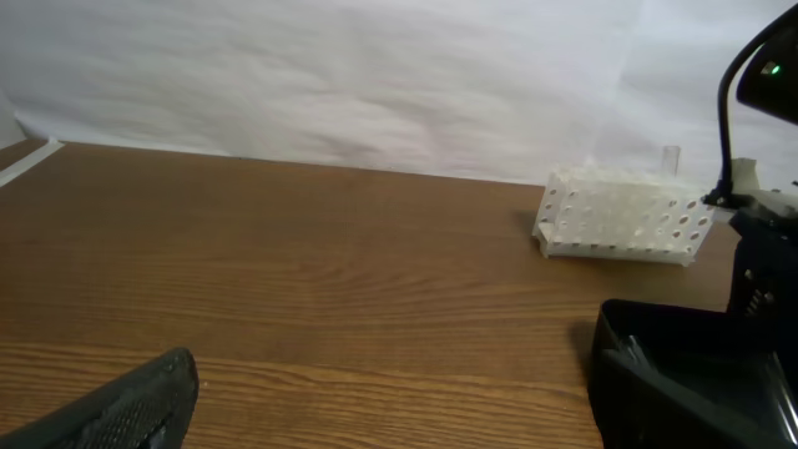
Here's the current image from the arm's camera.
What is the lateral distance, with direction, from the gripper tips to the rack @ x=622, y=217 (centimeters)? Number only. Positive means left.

-23.8

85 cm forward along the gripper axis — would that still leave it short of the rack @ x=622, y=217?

No

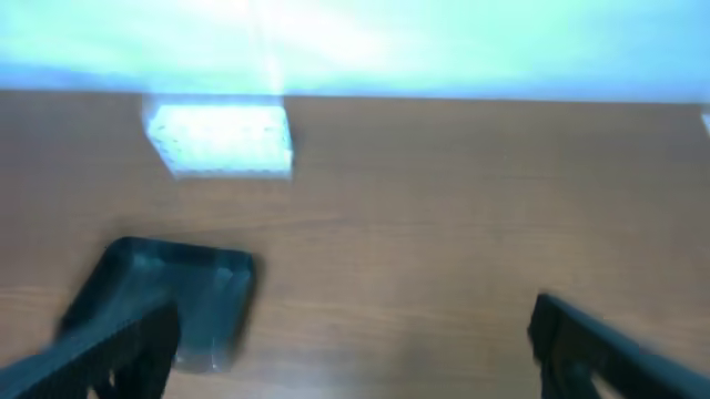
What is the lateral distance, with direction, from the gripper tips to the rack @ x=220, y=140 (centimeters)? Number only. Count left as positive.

+18.5

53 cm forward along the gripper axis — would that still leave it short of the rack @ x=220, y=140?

No

